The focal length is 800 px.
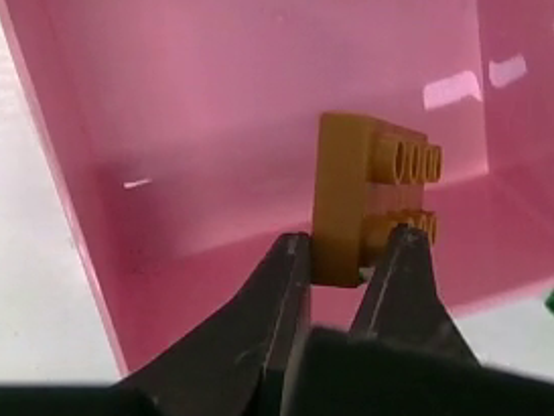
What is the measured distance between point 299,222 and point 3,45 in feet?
0.390

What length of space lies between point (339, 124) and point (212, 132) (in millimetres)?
143

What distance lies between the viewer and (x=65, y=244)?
28.8cm

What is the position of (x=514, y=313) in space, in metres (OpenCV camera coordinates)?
(0.104, 0.046, 0.344)

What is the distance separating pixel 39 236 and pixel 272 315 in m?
0.198

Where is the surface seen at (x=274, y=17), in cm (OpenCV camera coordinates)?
(0.0, -6.4, 26.4)

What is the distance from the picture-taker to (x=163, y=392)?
0.079m

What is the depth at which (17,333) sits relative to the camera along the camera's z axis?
0.299 m

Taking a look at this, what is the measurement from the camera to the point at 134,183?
0.916ft

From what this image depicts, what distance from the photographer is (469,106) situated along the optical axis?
0.960ft

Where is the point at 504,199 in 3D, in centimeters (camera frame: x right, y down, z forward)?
(8.3, -0.3, 28.8)

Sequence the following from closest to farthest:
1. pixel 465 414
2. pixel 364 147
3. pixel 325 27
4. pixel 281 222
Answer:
pixel 465 414 < pixel 364 147 < pixel 325 27 < pixel 281 222

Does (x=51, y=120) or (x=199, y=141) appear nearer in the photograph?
(x=51, y=120)

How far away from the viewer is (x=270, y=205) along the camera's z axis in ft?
0.964

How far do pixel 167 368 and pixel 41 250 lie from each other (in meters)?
0.211

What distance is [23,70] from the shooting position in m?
0.190

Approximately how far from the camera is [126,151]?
273mm

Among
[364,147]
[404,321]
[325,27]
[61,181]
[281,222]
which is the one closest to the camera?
[404,321]

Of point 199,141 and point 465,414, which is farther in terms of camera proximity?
point 199,141

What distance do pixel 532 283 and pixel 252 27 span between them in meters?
0.122

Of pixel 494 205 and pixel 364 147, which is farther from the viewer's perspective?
pixel 494 205

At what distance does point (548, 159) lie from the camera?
0.255 meters

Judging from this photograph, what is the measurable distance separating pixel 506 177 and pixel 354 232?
0.171m
